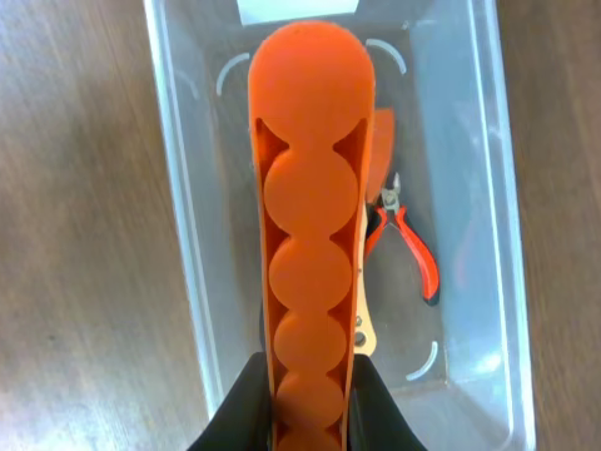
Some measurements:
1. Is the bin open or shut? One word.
Open
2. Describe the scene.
A clear plastic bin sits on a brown wooden surface, seen from above. Inside are small red-handled pliers and other tools, partly hidden by a long orange piece with rounded sections that reaches up from the bottom edge of the view. Dark parts are visible on both sides of that piece at the bottom.
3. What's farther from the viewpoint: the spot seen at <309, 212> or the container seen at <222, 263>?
The container.
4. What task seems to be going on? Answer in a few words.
Handling tools in a bin
